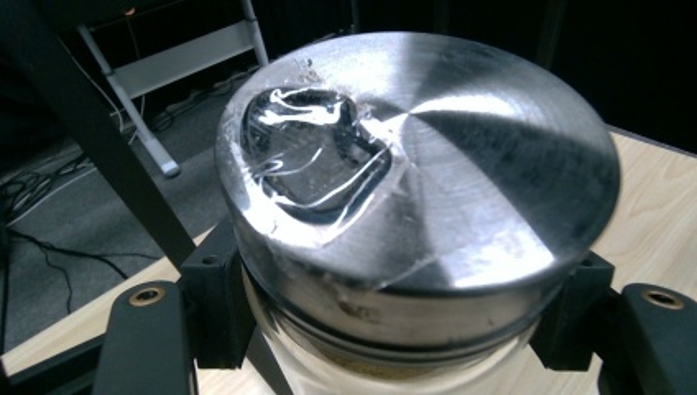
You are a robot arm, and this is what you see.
the spot at 372,83 distance from lens = 7.0 cm
farthest of the spot at 281,219 and the spot at 4,188 = The spot at 4,188
far object the spot at 226,18 vs the silvery metal lid at 420,155 = The spot at 226,18
sensor-to-spot at 43,158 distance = 173.4 cm
nearer to lens (the spot at 258,107 / the spot at 32,288) = The spot at 258,107
